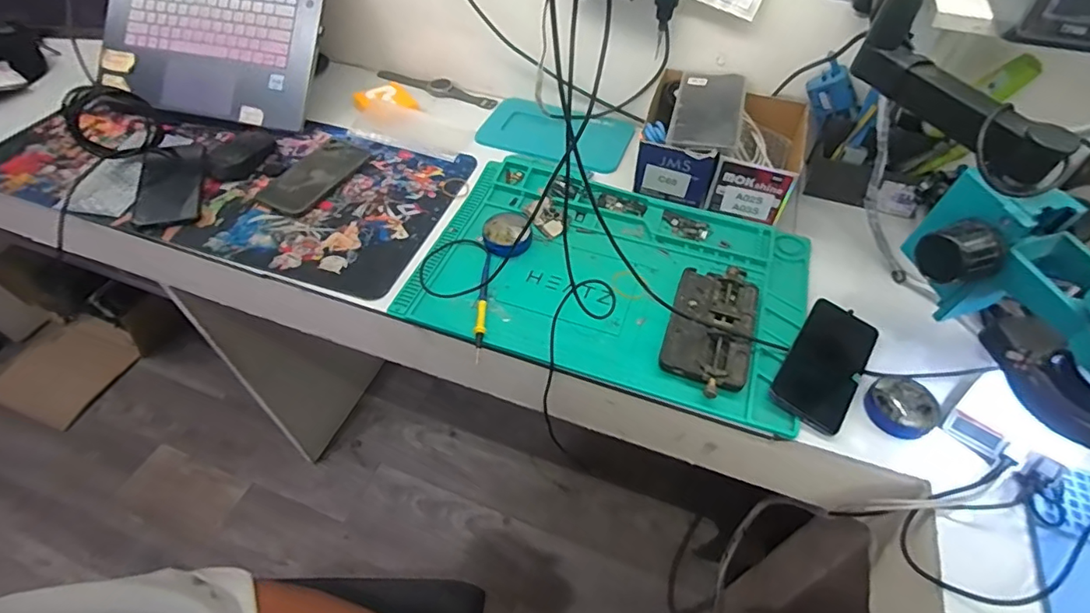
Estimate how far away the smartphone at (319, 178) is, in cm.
73.8
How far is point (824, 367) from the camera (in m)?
0.548
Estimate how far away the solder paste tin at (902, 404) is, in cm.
52.5
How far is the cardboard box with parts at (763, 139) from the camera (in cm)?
72.0
